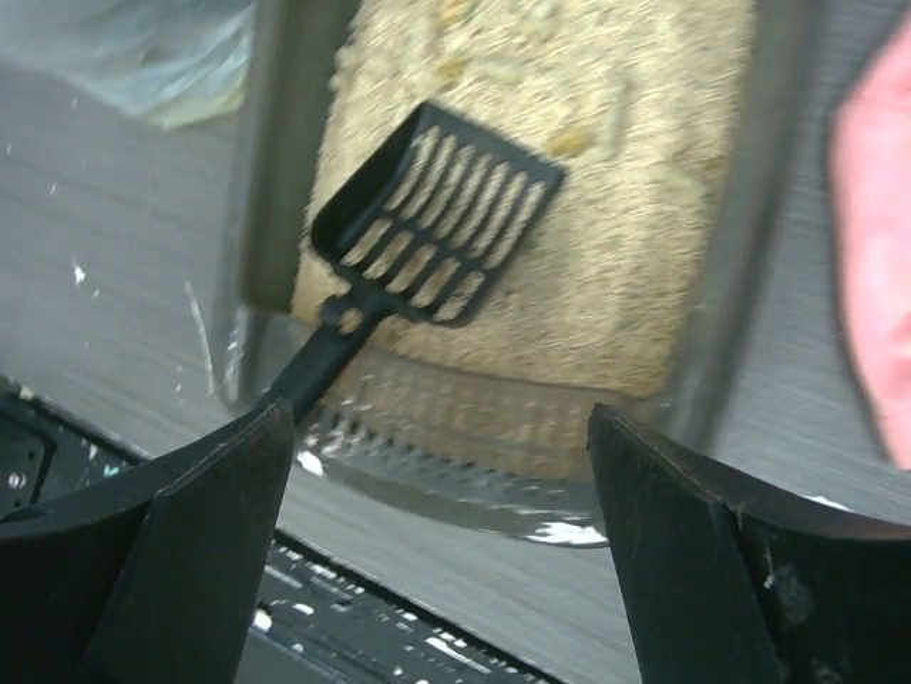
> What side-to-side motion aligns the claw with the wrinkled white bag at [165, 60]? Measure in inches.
left: 6.3
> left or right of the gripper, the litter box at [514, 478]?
right
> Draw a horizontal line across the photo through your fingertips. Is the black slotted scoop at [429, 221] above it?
yes
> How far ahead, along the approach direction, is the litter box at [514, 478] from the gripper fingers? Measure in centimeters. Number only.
3.3
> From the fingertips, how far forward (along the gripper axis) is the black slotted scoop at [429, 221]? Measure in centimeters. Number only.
17.7
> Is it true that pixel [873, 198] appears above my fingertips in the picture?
yes
